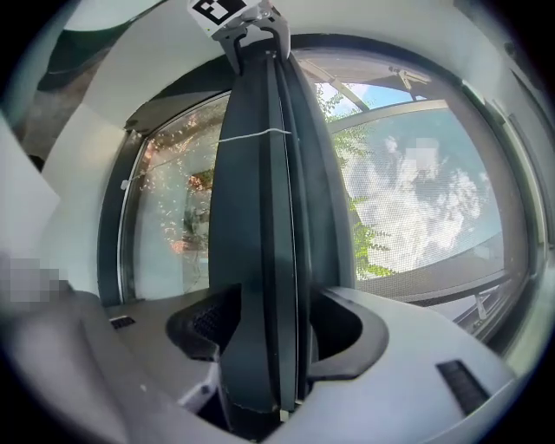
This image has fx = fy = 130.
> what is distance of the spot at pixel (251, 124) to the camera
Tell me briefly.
Depth: 151 mm.
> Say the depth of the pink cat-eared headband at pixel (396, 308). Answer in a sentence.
I can't spot any pink cat-eared headband.
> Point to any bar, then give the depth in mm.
(268, 190), 122 mm
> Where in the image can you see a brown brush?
I can't tell, because I don't see any brown brush.
